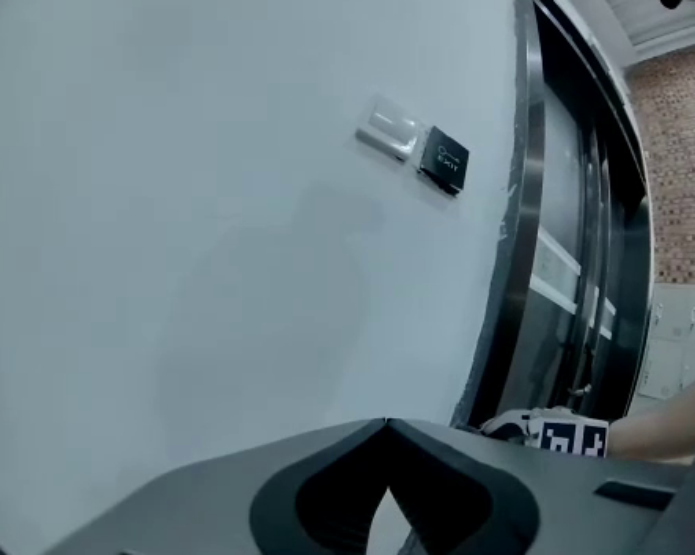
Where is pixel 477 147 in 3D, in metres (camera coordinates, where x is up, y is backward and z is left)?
(0.243, -0.363, -0.226)

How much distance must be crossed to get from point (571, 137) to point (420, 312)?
4.551ft

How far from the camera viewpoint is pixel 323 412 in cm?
28.3

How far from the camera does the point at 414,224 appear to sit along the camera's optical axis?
32.7 cm

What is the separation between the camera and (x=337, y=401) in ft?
0.95

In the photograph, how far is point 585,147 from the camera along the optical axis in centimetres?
83.0

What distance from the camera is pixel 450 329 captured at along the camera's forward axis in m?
0.34

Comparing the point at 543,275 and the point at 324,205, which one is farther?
the point at 543,275

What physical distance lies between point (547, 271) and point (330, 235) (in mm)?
865

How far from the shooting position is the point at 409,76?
32.5 centimetres

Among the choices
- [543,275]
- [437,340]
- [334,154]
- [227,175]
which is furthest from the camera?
[543,275]

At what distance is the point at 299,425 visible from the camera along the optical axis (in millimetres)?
274

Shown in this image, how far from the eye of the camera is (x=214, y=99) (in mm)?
250

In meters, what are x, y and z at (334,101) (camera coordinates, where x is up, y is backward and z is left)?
(0.243, -0.293, 0.026)

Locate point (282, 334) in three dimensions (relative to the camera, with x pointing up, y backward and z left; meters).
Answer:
(-0.065, -0.275, 0.077)

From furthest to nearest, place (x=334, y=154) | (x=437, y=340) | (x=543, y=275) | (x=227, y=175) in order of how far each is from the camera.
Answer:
1. (x=543, y=275)
2. (x=437, y=340)
3. (x=334, y=154)
4. (x=227, y=175)

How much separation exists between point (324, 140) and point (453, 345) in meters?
0.35

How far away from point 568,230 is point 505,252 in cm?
80.1

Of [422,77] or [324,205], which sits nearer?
[324,205]

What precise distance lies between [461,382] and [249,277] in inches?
13.96

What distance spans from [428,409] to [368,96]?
1.596ft

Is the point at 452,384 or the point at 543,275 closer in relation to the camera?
the point at 452,384

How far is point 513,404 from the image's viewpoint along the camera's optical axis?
0.65 meters
